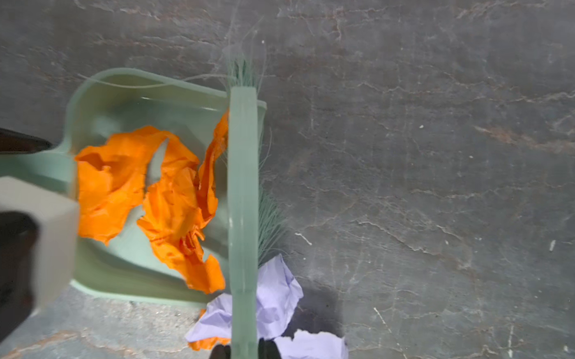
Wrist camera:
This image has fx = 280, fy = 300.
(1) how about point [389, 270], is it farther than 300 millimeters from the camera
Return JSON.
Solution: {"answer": false}
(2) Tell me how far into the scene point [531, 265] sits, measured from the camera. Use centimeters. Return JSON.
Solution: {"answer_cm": 25.6}
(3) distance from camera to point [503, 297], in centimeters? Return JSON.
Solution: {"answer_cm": 25.1}
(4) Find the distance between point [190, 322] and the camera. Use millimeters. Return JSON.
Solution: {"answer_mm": 195}
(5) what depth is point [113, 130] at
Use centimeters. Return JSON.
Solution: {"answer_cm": 18.1}
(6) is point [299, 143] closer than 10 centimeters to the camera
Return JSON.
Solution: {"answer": false}
